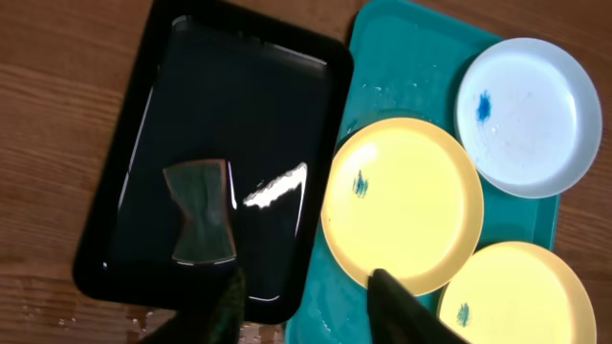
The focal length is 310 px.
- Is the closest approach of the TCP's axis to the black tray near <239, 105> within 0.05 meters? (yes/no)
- no
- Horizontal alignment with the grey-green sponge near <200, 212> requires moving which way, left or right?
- That's left.
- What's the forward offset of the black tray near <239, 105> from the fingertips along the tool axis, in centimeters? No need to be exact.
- 24 centimeters or so.
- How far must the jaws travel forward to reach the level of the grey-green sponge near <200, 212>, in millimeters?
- About 161 millimeters along the axis.
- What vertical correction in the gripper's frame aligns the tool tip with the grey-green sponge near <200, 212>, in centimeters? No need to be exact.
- The gripper should go 8 centimeters down.
